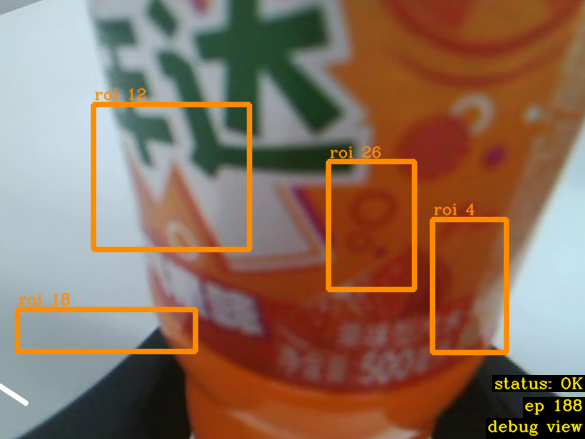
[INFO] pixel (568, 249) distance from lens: 219 mm
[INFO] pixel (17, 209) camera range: 232 mm
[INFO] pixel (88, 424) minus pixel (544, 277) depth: -131 mm
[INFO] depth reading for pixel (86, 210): 234 mm
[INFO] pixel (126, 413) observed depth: 79 mm
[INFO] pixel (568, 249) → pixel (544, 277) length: 24 mm
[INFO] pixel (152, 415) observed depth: 87 mm
